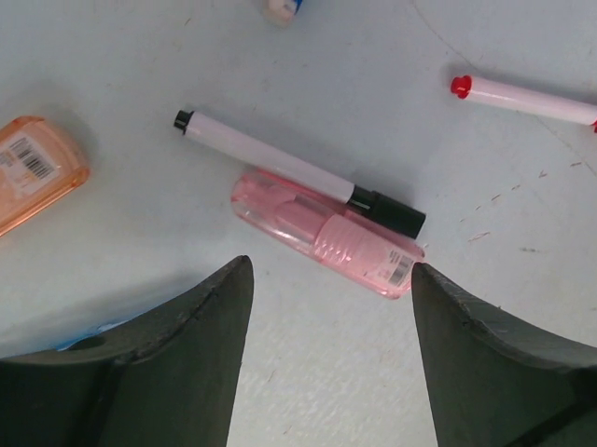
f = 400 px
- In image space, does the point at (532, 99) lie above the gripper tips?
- Yes
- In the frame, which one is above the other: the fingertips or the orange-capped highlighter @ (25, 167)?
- The orange-capped highlighter @ (25, 167)
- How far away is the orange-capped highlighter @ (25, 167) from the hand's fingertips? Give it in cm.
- About 10.7cm
